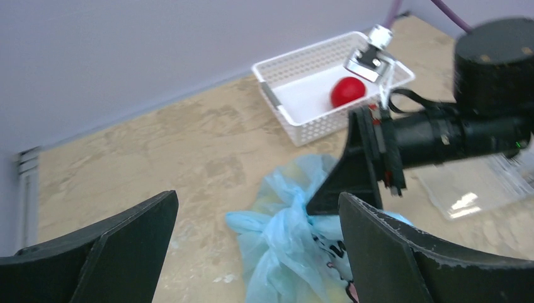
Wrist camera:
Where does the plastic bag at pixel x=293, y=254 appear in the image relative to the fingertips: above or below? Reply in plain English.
The plastic bag at pixel x=293, y=254 appears below the fingertips in the image.
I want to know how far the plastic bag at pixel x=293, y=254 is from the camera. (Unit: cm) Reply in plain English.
33.1 cm from the camera.
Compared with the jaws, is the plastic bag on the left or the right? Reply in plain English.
I'm going with right.
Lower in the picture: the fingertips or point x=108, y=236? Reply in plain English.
Point x=108, y=236 is lower in the picture.
